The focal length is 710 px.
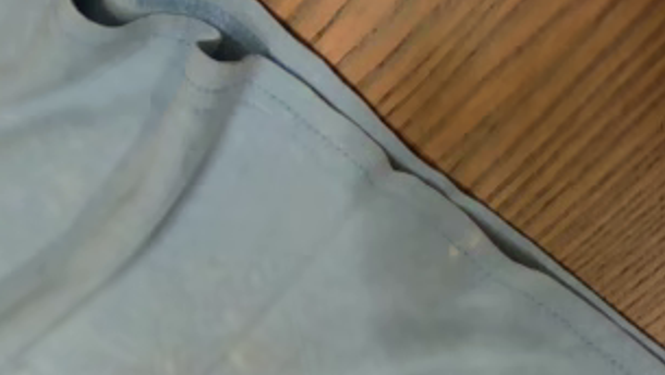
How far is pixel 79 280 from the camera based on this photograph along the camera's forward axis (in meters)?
0.256

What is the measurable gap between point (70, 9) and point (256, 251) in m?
0.099

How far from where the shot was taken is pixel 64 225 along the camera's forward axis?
251mm

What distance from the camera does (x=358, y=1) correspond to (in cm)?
20.3

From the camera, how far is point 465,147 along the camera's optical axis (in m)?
0.206

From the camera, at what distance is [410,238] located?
219mm

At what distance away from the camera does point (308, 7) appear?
0.207 meters

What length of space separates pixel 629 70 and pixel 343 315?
11.1 cm

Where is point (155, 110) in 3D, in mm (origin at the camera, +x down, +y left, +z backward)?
(-25, 58, -229)

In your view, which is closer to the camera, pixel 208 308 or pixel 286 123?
pixel 286 123

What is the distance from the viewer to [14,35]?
0.234m

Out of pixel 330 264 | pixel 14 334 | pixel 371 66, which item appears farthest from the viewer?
pixel 14 334

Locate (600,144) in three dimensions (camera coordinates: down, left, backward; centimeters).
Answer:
(-1.1, -7.2, -19.7)

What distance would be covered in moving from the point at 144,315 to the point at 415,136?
0.120 metres

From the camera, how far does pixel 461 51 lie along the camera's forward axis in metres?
0.199

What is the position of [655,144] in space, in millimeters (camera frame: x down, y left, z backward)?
(-11, -85, -193)

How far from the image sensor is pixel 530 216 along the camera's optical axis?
207mm

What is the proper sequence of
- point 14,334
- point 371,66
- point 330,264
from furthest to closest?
point 14,334
point 330,264
point 371,66

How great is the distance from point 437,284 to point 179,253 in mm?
88

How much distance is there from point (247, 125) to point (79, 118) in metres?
0.061

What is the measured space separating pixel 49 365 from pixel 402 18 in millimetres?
192

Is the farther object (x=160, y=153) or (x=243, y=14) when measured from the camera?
(x=160, y=153)

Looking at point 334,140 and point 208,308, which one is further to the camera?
point 208,308
